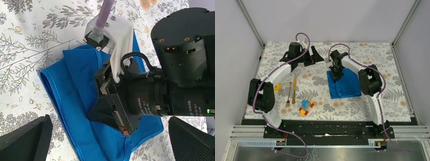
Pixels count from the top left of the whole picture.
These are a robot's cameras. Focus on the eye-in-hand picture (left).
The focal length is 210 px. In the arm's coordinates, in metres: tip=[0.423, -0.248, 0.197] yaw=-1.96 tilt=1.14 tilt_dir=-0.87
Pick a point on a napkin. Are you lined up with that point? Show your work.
Napkin: pixel (75, 96)
Spot straight below the gripper: (14, 112)
Error right in the image ≈ 0.096 m
Error up in the image ≈ 0.025 m
Image right, in the arm's axes = (cos(yaw), sin(yaw)) = (cos(-1.96), sin(-1.96)) = (-0.379, -0.925)
Image up, in the arm's axes = (-sin(yaw), cos(yaw)) = (0.925, -0.379)
Move = error right × image right + error up × image up = 0.096 × (-0.379, -0.925) + 0.025 × (0.925, -0.379) = (-0.013, -0.098) m
Target = tip + move = (0.423, -0.248) + (-0.013, -0.098) = (0.410, -0.346) m
Distance to move = √((-0.013)² + (-0.098)²) = 0.099 m
Lined up (within 0.02 m)? 0.099 ≥ 0.02, so no
